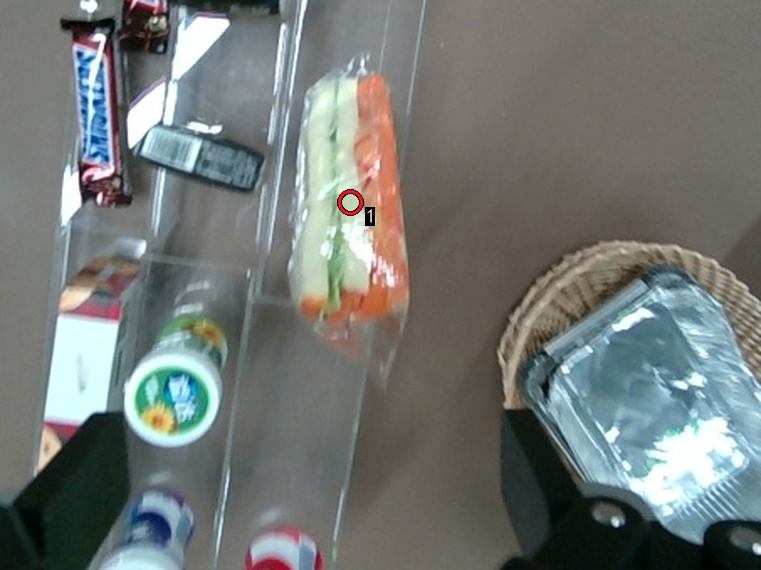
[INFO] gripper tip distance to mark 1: 6.8 inches
